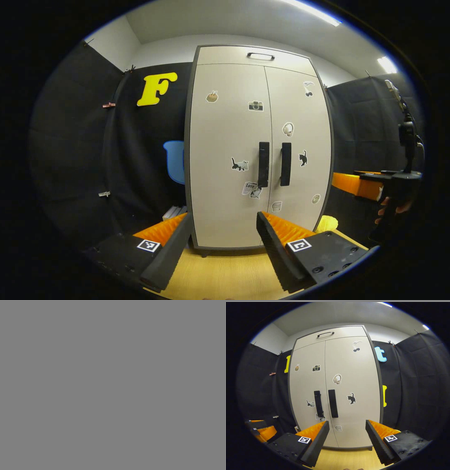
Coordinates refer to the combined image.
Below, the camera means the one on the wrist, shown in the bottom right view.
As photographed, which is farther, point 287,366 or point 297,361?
point 287,366

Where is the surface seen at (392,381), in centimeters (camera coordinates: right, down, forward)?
(69.6, -7.5, 76.5)

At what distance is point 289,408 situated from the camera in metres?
0.853

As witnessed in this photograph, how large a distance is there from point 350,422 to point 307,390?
0.307 metres

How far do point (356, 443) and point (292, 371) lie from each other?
66.4 centimetres

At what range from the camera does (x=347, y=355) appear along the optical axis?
1.142 ft

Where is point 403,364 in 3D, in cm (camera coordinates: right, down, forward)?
(85.9, -34.5, 66.8)

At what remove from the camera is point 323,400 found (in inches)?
14.58

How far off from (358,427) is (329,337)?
0.618m

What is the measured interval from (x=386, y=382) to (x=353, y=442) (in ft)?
2.698

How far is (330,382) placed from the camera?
1.189ft

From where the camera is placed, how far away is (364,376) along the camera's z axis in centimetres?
32.7

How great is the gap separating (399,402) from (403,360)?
0.668 metres

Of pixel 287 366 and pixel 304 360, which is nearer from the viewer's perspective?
pixel 304 360

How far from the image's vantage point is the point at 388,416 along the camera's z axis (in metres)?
0.756

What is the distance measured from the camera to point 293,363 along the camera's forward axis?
417mm

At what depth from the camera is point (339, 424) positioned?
351 mm

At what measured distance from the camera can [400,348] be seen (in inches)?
26.06

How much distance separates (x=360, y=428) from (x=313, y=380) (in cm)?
38.7

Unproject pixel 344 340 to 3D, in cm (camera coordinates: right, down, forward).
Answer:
(2.6, -30.3, 35.6)
